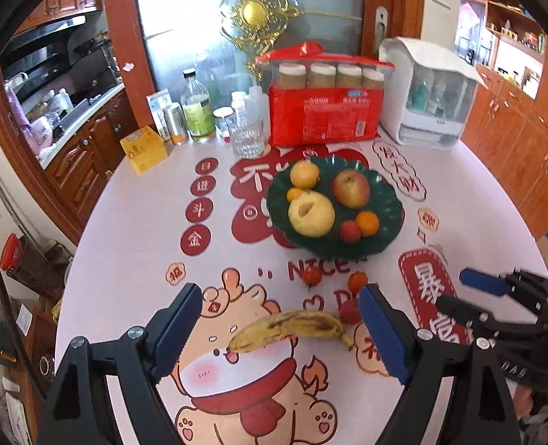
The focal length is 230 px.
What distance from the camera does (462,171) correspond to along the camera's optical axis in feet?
1.521

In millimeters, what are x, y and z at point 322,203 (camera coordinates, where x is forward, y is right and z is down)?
(320, 69, -27)

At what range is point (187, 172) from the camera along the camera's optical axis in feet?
1.576

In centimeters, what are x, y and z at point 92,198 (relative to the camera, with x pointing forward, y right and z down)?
(112.5, -118.1, -16.2)

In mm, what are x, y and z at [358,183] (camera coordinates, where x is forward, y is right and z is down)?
(343, 135, -63)

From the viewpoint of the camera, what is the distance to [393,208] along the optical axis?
36.2 centimetres

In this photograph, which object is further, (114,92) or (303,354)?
(114,92)

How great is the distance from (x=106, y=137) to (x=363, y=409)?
1.916m

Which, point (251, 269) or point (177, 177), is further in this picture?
point (177, 177)

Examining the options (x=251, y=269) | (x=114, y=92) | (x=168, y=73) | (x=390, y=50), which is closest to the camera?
(x=251, y=269)

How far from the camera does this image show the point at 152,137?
1.699 feet

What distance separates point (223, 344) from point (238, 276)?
0.102m

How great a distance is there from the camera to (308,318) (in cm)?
24.8

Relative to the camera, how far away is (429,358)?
0.175 feet

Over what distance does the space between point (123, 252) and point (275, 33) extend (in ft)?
2.047

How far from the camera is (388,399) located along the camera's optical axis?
0.643 feet

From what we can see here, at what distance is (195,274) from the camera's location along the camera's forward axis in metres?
0.326

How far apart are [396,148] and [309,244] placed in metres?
0.402

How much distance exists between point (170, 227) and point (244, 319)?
0.720 feet

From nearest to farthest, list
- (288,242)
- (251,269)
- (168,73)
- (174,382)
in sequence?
(174,382) → (251,269) → (288,242) → (168,73)

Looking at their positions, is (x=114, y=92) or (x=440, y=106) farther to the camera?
(x=114, y=92)

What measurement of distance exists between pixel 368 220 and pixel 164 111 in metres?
0.537

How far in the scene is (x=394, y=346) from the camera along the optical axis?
0.067m
